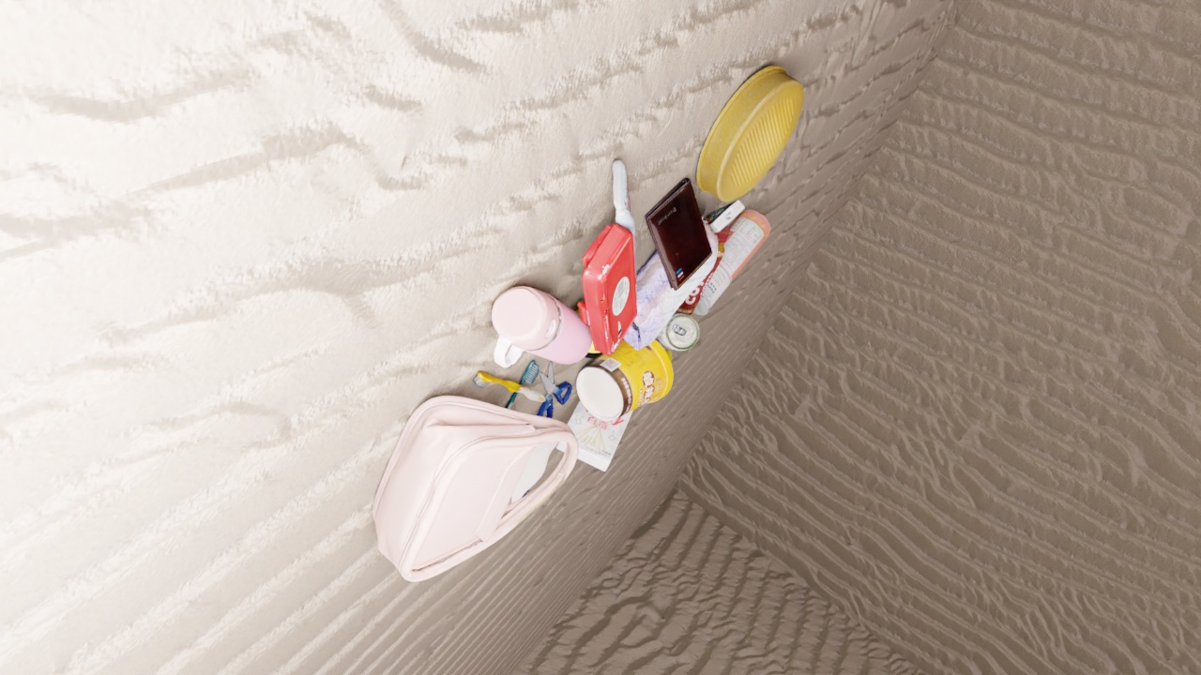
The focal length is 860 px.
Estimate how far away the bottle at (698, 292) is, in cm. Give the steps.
Opposite edges: (725, 231), (686, 314)
Physical span parallel to the image plane ~ 15.4 cm
Apparent span = sqrt((725 - 686)**2 + (314 - 231)**2) = 92 px
Depth = focal length * physical span / apparent span = 860 * 15.4 / 92 = 144.0 cm
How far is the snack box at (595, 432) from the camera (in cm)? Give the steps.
Opposite edges: (631, 411), (604, 471)
Physical span parallel to the image plane ~ 10.3 cm
Apparent span = sqrt((631 - 604)**2 + (471 - 411)**2) = 66 px
Depth = focal length * physical span / apparent span = 860 * 10.3 / 66 = 134.2 cm
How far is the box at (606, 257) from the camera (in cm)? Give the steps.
Opposite edges: (612, 162), (612, 352)
Physical span parallel to the image plane ~ 21.3 cm
Apparent span = 352 - 162 = 190 px
Depth = focal length * physical span / apparent span = 860 * 21.3 / 190 = 96.4 cm
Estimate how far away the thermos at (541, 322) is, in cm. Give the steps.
Opposite edges: (493, 326), (588, 327)
Physical span parallel to the image plane ~ 10.4 cm
Apparent span = sqrt((588 - 493)**2 + (327 - 326)**2) = 95 px
Depth = focal length * physical span / apparent span = 860 * 10.4 / 95 = 94.1 cm
